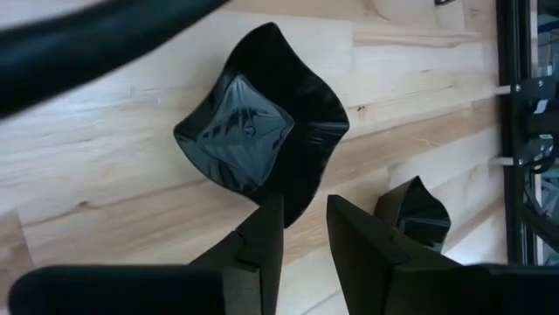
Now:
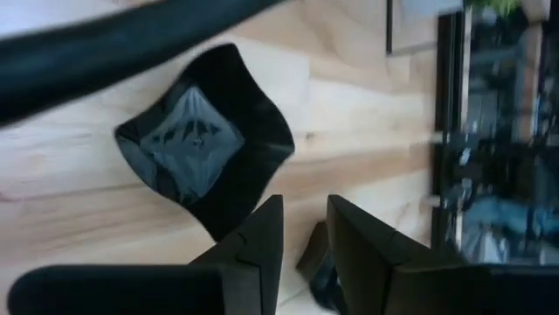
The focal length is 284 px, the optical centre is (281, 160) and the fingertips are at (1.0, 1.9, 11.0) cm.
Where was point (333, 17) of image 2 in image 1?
out of view
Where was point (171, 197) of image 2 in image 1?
[232, 189]
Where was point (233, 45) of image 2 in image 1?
[273, 23]
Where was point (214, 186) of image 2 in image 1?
[271, 173]
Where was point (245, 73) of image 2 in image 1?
[288, 51]
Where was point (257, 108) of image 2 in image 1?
[303, 87]
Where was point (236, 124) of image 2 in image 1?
[284, 107]
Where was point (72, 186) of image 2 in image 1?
[144, 189]
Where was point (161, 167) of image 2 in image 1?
[219, 160]
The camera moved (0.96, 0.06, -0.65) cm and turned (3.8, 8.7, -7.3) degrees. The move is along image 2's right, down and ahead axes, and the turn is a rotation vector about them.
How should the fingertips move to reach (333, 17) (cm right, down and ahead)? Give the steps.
Match in image 1: out of view, so can't triangulate
Estimated depth: about 28.1 cm
Right of the camera = (x - centre x) * depth / focal length = (333 - 281) * 28.1 / 284 = 5.1 cm
Down from the camera = (y - centre y) * depth / focal length = (17 - 160) * 28.1 / 284 = -14.1 cm
Offset = (right, down, depth) - fingertips = (5.1, -14.1, 28.1) - (1.0, 1.9, 11.0) = (4.1, -16.0, 17.1) cm
Is that point where the fingertips would close? no
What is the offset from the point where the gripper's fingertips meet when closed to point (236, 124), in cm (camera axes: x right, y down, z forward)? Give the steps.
Match in image 1: (284, 107)
Lens distortion: small, but the shift is too small to rely on once the turn is undone
Estimated depth: about 19.4 cm
Right of the camera = (x - centre x) * depth / focal length = (236 - 281) * 19.4 / 284 = -3.1 cm
Down from the camera = (y - centre y) * depth / focal length = (124 - 160) * 19.4 / 284 = -2.5 cm
Offset = (right, down, depth) - fingertips = (-3.1, -2.5, 19.4) - (1.0, 1.9, 11.0) = (-4.1, -4.4, 8.4) cm
Is that point where the fingertips would close? no
